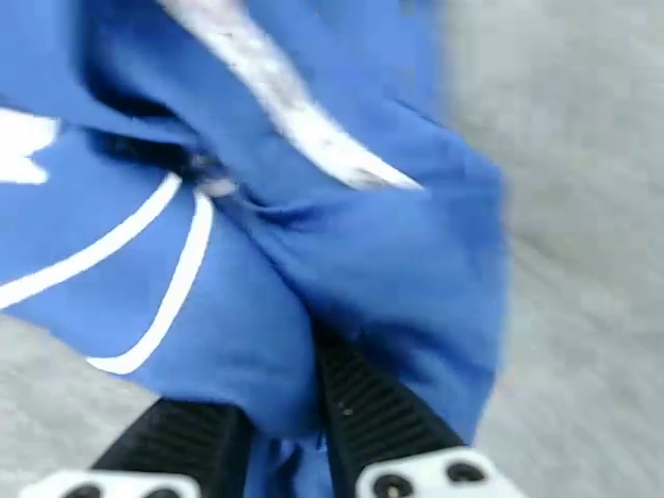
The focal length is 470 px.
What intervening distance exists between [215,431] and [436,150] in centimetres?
8.1

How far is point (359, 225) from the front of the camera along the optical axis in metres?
0.12

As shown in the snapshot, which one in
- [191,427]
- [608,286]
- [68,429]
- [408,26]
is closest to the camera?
[191,427]

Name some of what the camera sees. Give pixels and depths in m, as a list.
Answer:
- blue shirt [311, 239]: 0.119 m

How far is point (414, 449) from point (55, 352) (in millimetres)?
124

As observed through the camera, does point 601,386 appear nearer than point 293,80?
No

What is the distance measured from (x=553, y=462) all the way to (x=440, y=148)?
0.13 meters

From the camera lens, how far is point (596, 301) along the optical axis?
0.15 m

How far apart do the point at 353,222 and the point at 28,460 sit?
15.4 cm

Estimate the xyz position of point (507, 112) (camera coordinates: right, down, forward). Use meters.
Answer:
(0.048, -0.034, 0.122)

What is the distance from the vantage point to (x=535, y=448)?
17.3 centimetres

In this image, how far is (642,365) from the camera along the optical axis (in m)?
0.16

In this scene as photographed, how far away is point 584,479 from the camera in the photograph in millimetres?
180

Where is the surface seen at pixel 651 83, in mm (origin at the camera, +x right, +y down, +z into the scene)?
(83, -41, 119)

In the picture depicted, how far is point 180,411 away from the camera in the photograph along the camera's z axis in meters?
0.09

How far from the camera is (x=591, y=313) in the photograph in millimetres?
148

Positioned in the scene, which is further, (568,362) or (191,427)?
(568,362)

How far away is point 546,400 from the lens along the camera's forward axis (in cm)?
16.3
